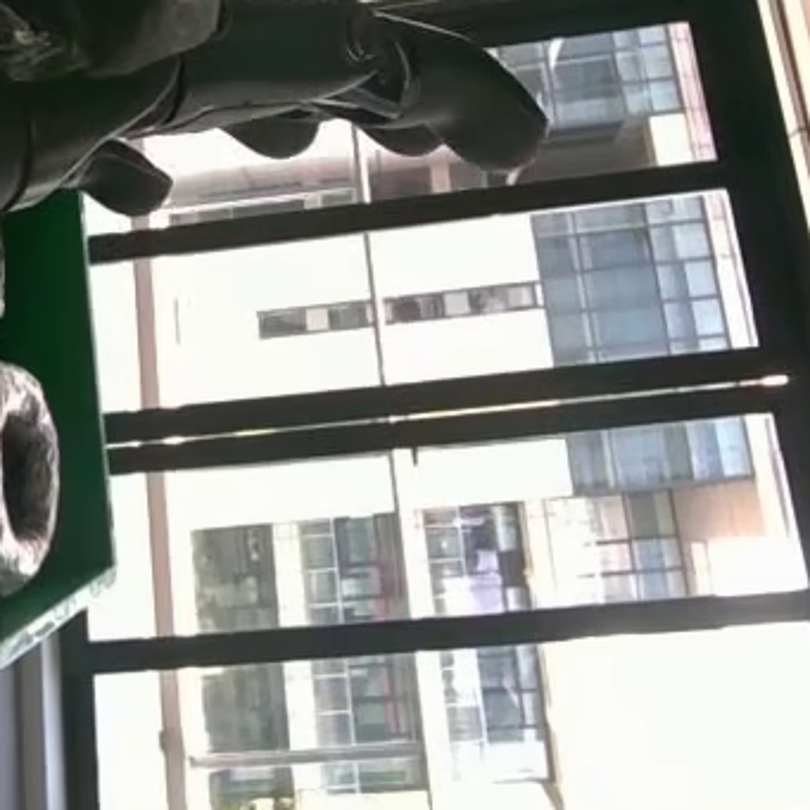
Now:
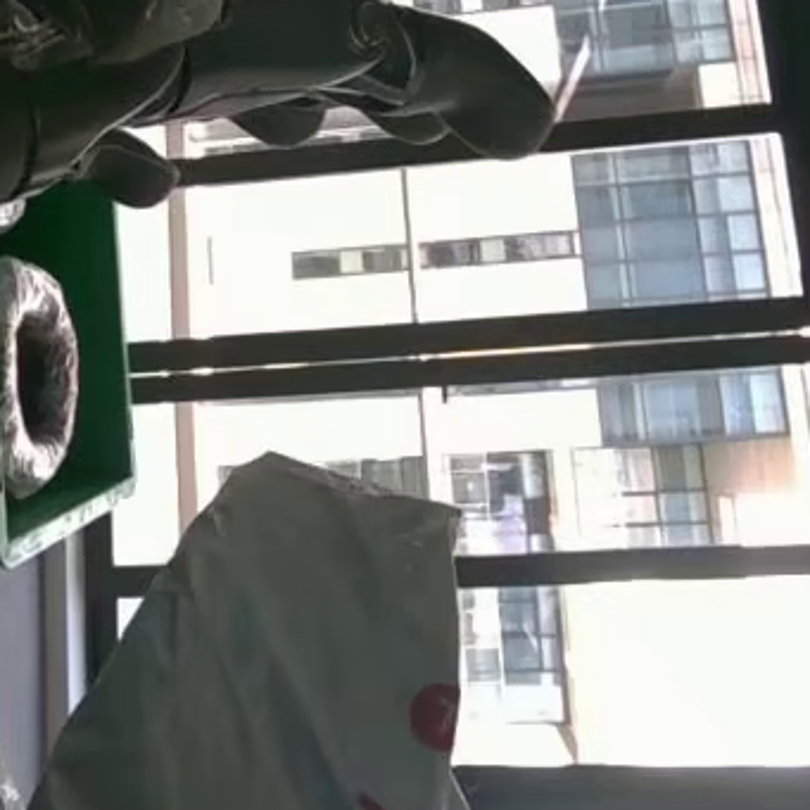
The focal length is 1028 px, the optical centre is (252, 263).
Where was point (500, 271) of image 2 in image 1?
[464, 324]
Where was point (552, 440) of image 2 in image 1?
[523, 492]
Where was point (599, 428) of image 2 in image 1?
[570, 478]
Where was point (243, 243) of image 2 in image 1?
[209, 304]
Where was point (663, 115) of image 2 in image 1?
[616, 174]
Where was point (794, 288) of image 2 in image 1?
[751, 338]
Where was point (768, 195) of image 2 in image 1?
[722, 243]
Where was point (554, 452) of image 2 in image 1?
[526, 503]
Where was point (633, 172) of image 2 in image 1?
[590, 222]
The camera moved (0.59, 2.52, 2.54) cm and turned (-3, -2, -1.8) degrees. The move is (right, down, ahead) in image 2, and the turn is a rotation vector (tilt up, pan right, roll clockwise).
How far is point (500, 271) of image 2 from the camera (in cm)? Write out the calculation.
In image 1: (464, 324)
Lens distortion: small
With the camera's turn undone = (464, 324) rotated by (3, 2, 1.8) degrees = (500, 278)
Shift in y = 278 − 271 = 7 px, too small to triangulate
Depth by eye ≈ 228.2 cm
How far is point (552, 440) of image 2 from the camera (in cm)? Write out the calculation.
In image 1: (523, 492)
Lens distortion: small
With the camera's turn undone = (523, 492) rotated by (3, 2, 1.8) degrees = (552, 447)
Shift in y = 447 − 440 = 7 px, too small to triangulate
Depth by eye ≈ 218.4 cm
